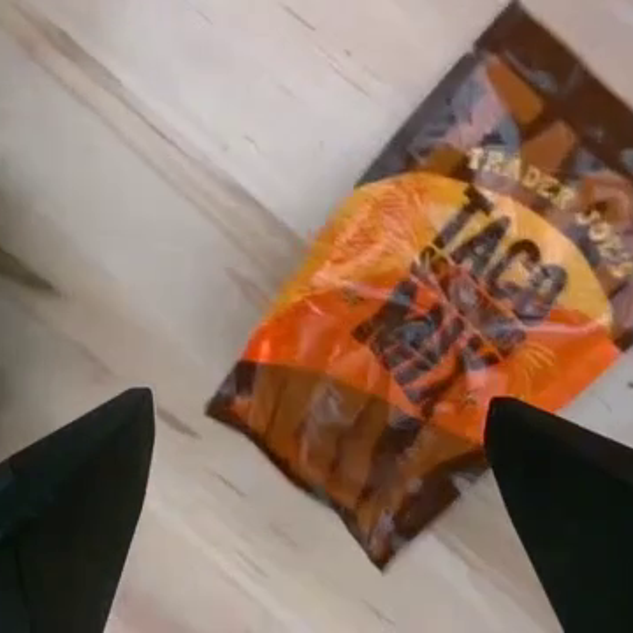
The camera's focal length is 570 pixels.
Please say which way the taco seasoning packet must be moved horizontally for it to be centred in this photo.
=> left
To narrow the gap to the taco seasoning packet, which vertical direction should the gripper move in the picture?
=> up
